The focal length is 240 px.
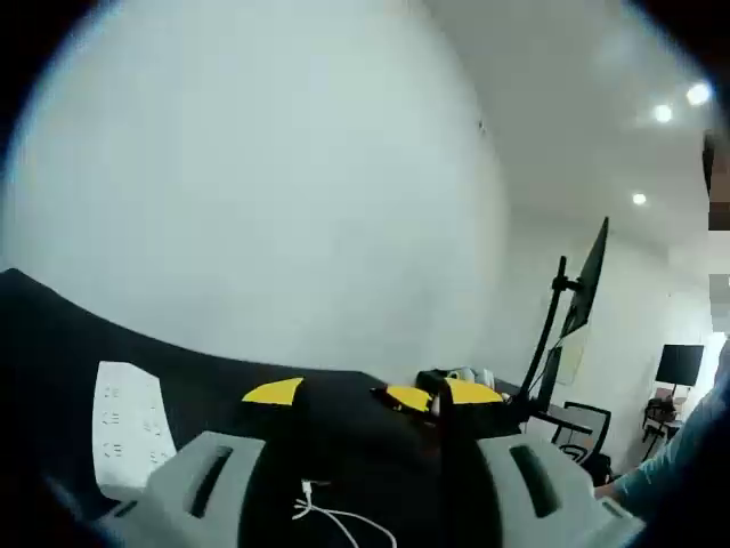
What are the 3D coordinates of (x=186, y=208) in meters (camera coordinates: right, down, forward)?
(-0.366, -0.135, 0.370)

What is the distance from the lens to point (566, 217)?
5.938 ft

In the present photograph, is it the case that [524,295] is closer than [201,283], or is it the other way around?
[201,283]

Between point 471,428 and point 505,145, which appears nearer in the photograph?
point 471,428

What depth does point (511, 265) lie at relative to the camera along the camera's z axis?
2.154m

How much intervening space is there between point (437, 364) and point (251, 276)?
50.35 inches

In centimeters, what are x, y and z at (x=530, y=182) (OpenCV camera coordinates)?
(148.7, -85.6, 172.5)

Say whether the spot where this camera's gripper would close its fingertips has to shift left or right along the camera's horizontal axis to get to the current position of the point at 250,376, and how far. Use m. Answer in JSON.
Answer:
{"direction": "left", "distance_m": 0.259}

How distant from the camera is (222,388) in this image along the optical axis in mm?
349

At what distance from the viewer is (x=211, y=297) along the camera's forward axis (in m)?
0.448

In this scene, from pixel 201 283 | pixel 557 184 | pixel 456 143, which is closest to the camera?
pixel 201 283

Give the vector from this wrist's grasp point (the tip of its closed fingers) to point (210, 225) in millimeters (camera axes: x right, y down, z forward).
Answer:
(-327, -155, 293)

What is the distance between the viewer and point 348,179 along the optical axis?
65.2 cm

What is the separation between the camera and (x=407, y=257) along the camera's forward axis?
93.5 cm

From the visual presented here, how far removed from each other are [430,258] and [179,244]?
95.3 cm

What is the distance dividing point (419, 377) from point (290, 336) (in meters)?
0.909

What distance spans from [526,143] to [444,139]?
1.032 m

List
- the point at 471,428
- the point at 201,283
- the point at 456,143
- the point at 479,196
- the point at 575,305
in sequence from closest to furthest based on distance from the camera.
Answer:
1. the point at 471,428
2. the point at 201,283
3. the point at 575,305
4. the point at 456,143
5. the point at 479,196

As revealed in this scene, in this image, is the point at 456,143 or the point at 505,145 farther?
the point at 505,145

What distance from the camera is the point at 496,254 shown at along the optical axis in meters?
1.893

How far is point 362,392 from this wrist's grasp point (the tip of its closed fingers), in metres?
0.598

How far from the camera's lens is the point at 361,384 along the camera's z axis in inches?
28.13

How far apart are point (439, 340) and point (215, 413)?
4.165 ft

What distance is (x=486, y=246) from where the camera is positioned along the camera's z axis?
1632 millimetres

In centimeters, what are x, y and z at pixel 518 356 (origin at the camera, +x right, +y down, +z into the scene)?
(143.0, 77.4, 189.1)

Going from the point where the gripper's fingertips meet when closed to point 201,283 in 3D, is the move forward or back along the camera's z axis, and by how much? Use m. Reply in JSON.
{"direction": "forward", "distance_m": 0.301}

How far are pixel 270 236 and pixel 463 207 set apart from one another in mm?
1065
